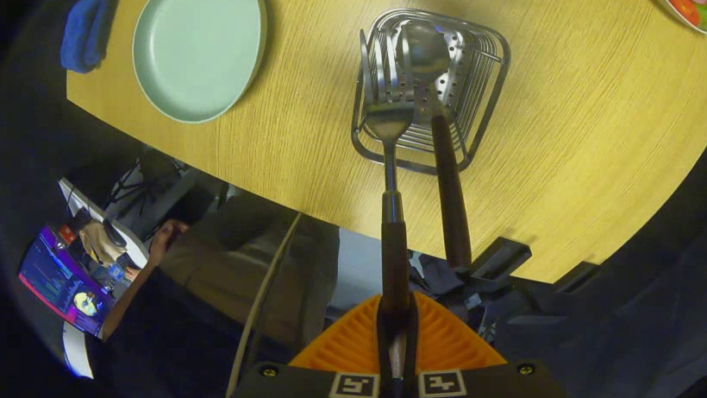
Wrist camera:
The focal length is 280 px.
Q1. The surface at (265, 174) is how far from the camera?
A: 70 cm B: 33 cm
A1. B

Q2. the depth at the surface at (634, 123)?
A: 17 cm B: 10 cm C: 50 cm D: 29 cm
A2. A

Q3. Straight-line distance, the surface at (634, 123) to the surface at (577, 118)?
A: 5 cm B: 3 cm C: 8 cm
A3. C

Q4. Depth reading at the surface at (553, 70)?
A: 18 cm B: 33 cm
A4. A

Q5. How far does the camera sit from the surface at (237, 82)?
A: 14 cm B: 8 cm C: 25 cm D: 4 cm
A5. C

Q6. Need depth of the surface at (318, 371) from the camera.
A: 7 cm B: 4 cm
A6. A

